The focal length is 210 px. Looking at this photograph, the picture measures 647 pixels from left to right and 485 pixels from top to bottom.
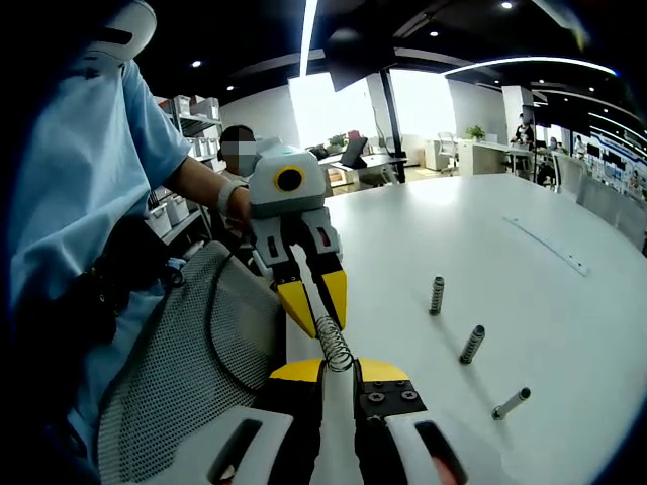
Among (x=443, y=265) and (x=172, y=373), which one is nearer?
(x=172, y=373)

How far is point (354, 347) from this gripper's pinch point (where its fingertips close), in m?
0.137

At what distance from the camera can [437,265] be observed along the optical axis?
1.152ft

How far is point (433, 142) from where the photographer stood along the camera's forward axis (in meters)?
3.431

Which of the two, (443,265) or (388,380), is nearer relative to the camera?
(388,380)

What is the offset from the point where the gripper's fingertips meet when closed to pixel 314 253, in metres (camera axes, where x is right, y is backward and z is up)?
(-0.021, -0.070, 0.066)

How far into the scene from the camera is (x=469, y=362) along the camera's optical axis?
190 millimetres

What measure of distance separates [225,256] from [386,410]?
0.300 metres

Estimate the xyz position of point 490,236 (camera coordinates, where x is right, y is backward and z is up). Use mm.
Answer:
(351, -384, 47)

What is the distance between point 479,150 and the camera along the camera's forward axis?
2495 mm

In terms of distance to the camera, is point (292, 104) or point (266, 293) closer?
point (266, 293)

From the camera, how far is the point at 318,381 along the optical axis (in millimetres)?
82

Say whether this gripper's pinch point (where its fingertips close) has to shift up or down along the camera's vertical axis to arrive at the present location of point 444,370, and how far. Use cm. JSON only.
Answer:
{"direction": "down", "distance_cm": 6.4}

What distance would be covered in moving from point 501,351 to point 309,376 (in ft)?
0.803

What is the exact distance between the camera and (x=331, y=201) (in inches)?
30.29

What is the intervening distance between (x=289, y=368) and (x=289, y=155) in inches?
6.44

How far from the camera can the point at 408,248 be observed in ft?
1.361

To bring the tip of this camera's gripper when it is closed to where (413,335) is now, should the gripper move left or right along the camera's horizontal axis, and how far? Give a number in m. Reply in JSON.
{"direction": "right", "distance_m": 0.098}

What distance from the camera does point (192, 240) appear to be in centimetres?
189.3

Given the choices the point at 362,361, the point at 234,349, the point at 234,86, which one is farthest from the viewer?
the point at 234,86

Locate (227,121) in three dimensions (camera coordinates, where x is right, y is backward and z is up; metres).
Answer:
(-2.306, -3.588, 2.984)

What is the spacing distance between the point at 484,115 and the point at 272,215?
5.633m

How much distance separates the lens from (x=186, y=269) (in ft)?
0.744

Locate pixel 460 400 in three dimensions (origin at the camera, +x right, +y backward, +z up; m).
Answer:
(0.132, -0.156, -0.148)

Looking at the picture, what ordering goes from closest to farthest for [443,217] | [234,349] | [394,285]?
[234,349]
[394,285]
[443,217]

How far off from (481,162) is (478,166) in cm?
9.7

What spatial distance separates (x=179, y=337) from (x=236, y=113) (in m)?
5.031
